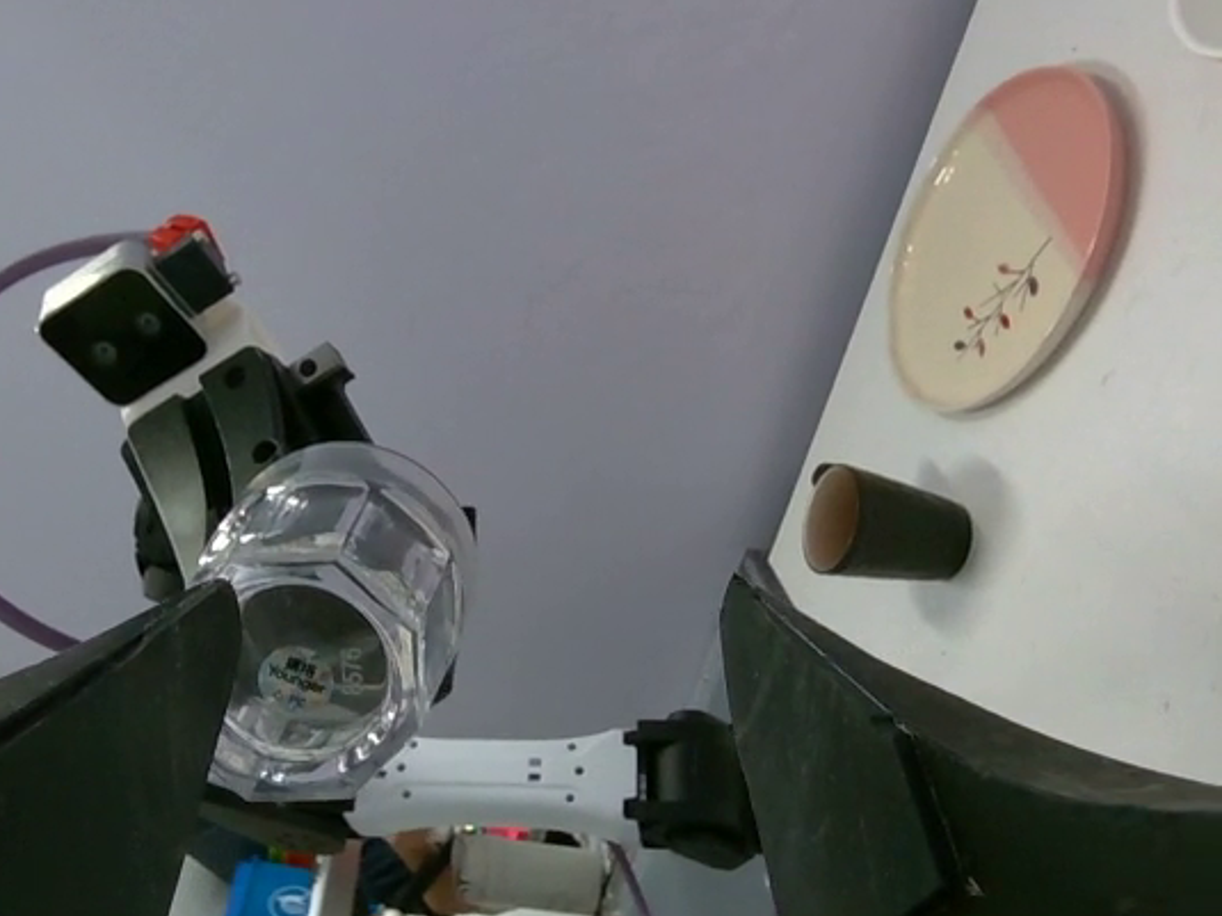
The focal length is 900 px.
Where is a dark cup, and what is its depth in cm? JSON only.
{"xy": [873, 526], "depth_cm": 51.6}
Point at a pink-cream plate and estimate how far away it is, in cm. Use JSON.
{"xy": [1010, 229], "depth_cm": 53.4}
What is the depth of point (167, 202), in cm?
71.9
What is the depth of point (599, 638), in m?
0.901
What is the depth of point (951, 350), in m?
0.574
